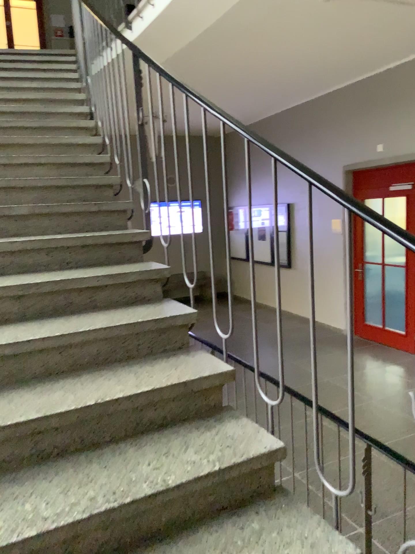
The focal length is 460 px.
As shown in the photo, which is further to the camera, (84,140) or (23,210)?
(84,140)

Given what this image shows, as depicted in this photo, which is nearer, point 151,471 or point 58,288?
point 151,471

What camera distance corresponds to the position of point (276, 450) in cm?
143

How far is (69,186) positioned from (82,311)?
1.08m

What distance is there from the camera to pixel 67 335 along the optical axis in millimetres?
1694

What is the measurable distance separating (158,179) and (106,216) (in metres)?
0.47

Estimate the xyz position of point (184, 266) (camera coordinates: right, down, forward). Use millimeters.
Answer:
(-103, -21, 2057)

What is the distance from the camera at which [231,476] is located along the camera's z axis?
53.6 inches

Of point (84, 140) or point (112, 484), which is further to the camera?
point (84, 140)

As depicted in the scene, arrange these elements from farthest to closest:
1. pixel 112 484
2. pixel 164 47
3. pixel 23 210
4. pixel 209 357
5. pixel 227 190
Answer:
pixel 164 47, pixel 23 210, pixel 209 357, pixel 227 190, pixel 112 484

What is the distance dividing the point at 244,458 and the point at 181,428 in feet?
0.89

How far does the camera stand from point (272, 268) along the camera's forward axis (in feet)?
4.61

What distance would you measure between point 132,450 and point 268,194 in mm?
889

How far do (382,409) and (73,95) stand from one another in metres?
3.99

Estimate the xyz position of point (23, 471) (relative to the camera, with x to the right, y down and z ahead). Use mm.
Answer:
(-533, 585, 1336)

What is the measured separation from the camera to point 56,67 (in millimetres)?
4848

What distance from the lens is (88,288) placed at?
6.63 ft

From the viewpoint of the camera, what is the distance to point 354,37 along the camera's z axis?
170 inches

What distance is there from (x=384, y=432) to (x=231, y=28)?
3.73 m

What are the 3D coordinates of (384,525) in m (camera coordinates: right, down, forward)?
(1.04, 1.49, 2.69)

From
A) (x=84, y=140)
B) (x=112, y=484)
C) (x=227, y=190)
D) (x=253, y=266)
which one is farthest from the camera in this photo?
(x=84, y=140)

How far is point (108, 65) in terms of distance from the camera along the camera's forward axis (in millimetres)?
2992

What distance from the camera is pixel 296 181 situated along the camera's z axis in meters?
1.31
